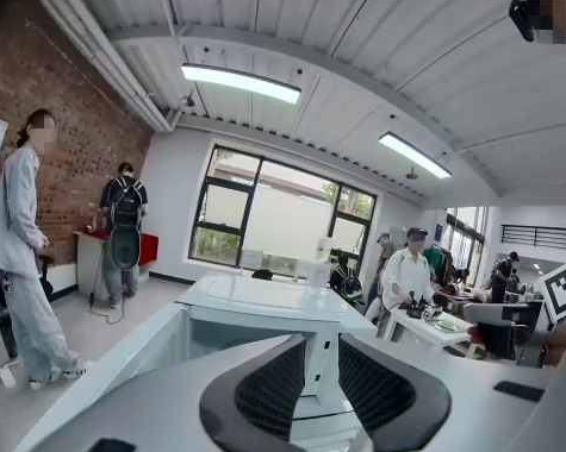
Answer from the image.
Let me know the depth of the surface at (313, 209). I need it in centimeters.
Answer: approx. 362.3cm
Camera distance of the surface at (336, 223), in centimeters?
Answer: approx. 365.3cm
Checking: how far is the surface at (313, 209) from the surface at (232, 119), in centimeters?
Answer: approx. 223.5cm
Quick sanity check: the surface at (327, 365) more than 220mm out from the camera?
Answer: yes
